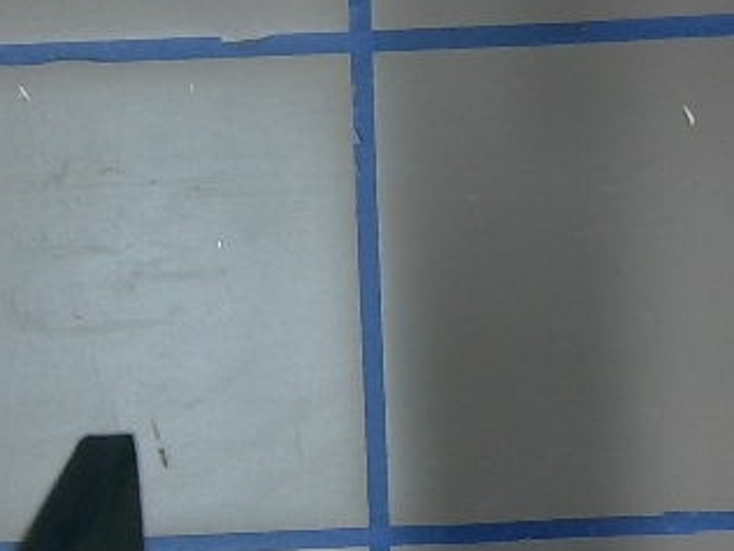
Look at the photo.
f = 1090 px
- camera depth of the spot at (614, 284): 50.7 centimeters
- d(the spot at (159, 229), the spot at (354, 352)): 10.7 centimeters
- the spot at (354, 352) camera depth: 51.4 centimeters
- sensor-to-spot at (193, 189) distance: 49.9 centimeters
- the spot at (389, 433) distance from the spot at (193, 189): 14.7 centimeters
